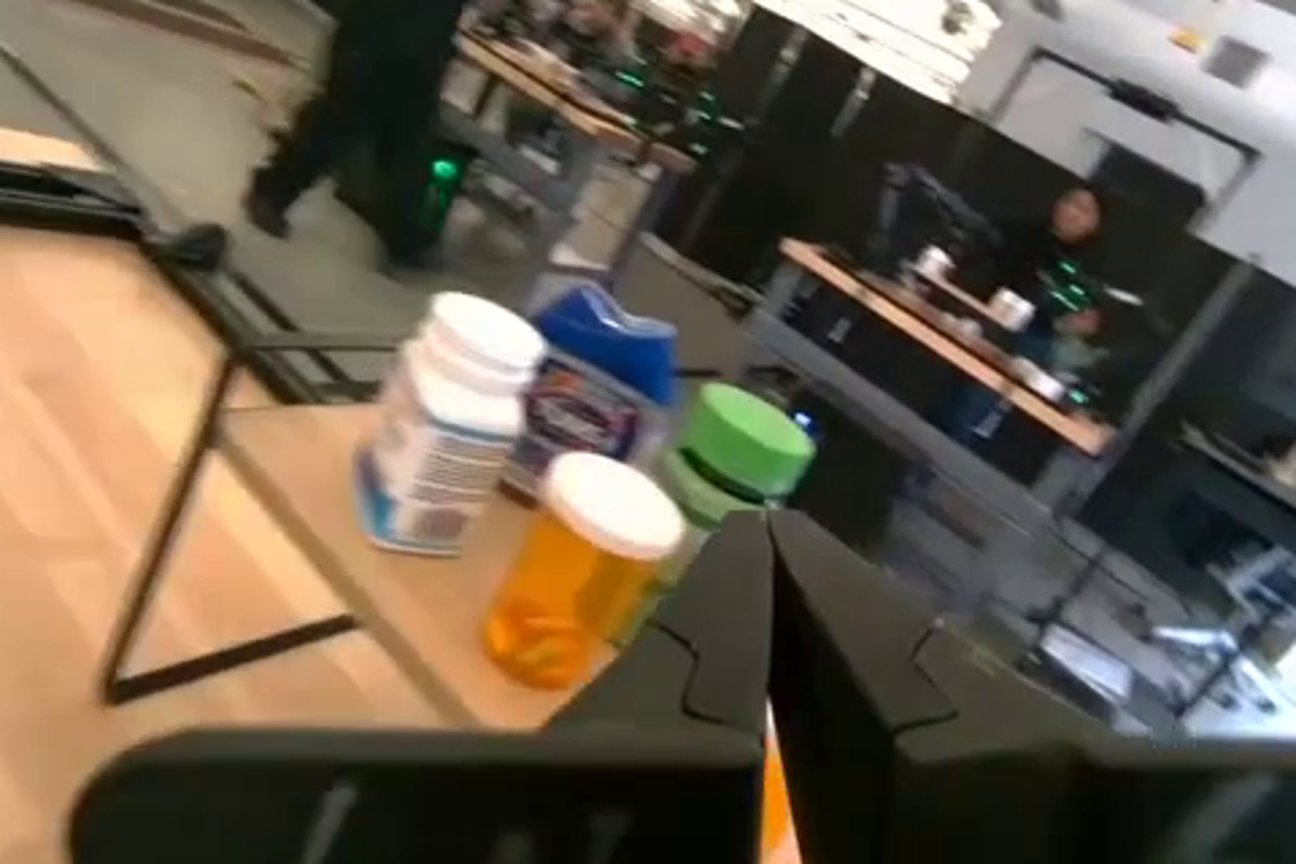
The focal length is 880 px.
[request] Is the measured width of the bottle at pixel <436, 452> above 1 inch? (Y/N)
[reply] Y.
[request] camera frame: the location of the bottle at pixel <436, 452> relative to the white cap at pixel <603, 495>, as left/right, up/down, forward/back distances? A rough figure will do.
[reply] Left: 2 inches, then up: 0 inches, then forward: 1 inch.
